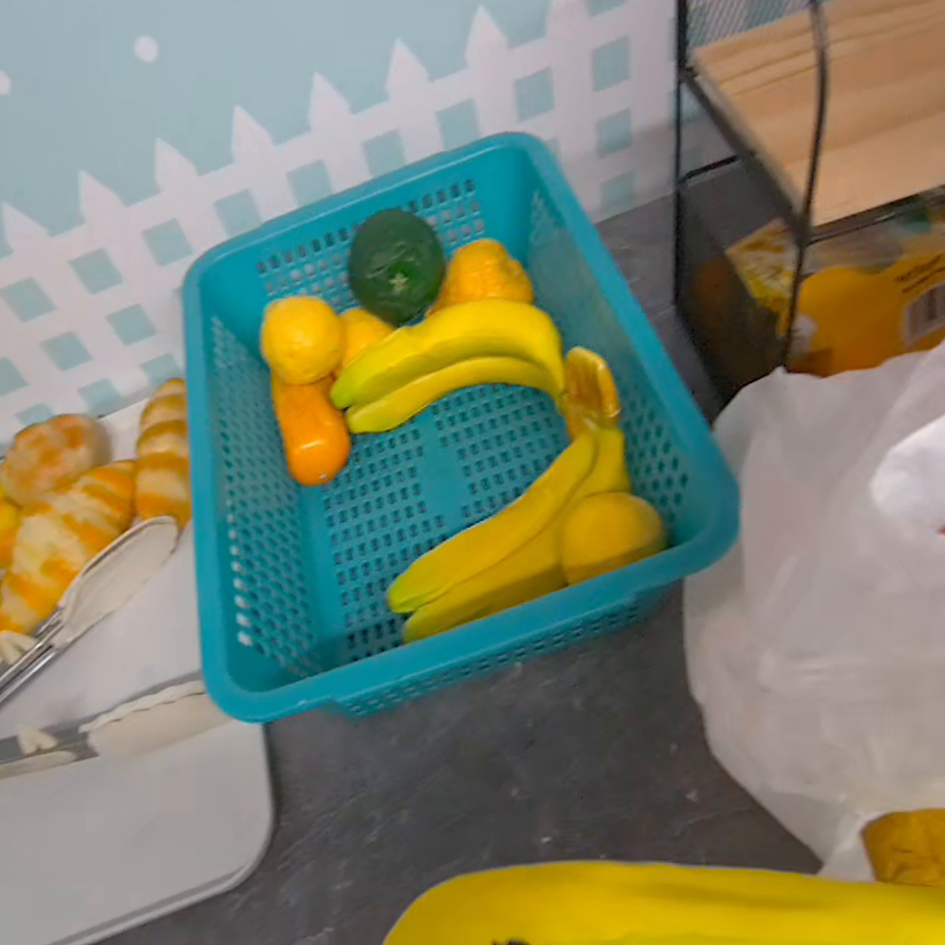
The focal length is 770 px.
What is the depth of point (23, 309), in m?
0.612
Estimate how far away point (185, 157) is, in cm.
55.9
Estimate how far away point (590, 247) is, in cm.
45.3
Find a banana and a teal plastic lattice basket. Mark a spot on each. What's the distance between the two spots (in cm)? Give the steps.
Banana: at (489, 327), depth ≈ 50.3 cm
Teal plastic lattice basket: at (297, 551), depth ≈ 50.3 cm
Gap across the image ≈ 18.5 cm
Depth gap = 50.3 - 50.3 = 0.0 cm
Total distance = √(gap across the image² + depth gap²) = √(18.5² + 0.0²) = 18.5 cm
